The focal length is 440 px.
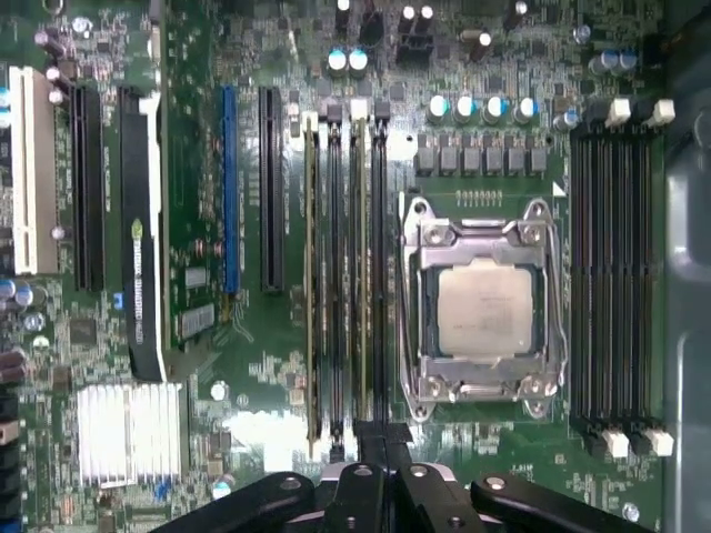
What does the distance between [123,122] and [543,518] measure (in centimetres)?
15.2

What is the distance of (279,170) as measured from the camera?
199 millimetres

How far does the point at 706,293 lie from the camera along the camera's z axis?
19.1 centimetres

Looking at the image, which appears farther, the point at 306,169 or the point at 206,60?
the point at 306,169

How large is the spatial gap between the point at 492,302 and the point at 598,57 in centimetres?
12.5

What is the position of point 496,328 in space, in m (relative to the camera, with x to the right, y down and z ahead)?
(0.064, 0.025, 0.199)

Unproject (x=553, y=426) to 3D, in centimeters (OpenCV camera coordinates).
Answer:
(9.6, 7.3, 20.9)

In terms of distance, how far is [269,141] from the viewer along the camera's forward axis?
0.643 feet

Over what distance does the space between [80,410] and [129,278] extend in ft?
0.310

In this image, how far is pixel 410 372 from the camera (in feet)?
0.664

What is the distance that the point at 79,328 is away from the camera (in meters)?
0.198

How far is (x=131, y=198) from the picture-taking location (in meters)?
0.131

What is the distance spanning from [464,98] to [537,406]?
0.147m

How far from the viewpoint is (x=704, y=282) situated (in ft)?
0.629

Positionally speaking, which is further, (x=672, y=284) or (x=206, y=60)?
(x=672, y=284)

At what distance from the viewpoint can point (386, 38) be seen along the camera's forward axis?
0.202 meters

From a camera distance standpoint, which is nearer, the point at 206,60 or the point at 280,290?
the point at 206,60
